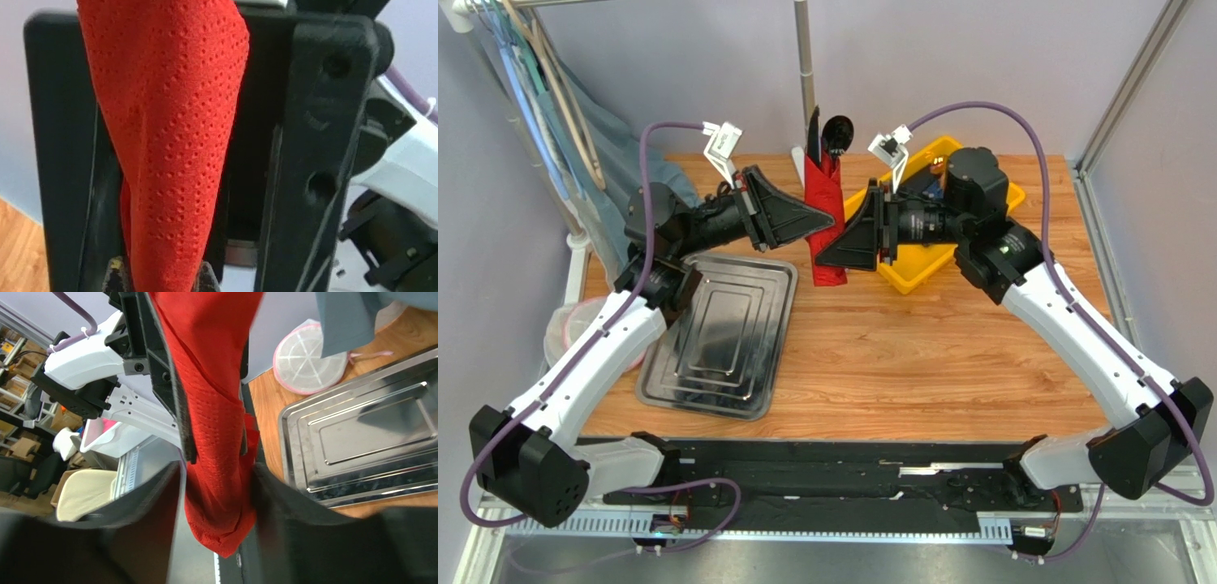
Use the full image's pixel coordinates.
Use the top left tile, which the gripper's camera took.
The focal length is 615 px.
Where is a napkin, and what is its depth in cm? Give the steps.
Position in the image: (161, 66)
Edge pixels: (94, 92), (245, 59)
Size in pixels = sqrt((245 - 94)**2 + (92 - 59)**2) = 155 px
Real size ~ 2.9 cm
Distance = focal length * real size / size in pixels = 615 * 2.9 / 155 = 11.5 cm
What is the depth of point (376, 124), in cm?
31.4
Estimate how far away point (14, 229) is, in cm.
79.1
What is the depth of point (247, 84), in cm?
17.5
